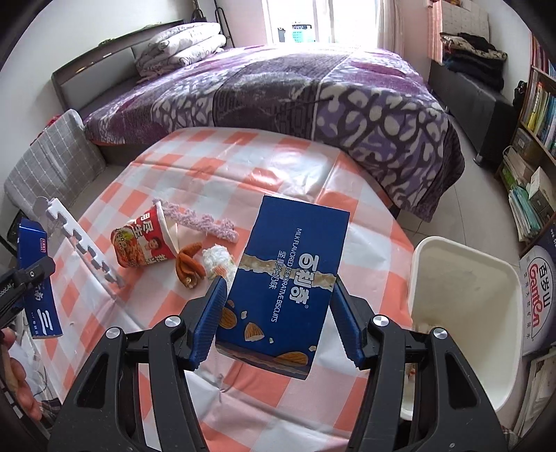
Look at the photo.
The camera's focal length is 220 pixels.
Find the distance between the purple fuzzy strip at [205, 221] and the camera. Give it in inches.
About 10.5 in.
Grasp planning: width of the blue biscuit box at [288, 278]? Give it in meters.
About 0.053 m.
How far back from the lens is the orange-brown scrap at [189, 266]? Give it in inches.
About 8.8 in.
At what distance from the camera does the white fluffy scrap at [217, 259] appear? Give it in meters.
About 0.214 m.
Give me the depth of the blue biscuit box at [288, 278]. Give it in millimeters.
About 110 mm.
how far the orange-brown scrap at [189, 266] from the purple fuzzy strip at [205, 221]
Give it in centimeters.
About 6.8 cm.
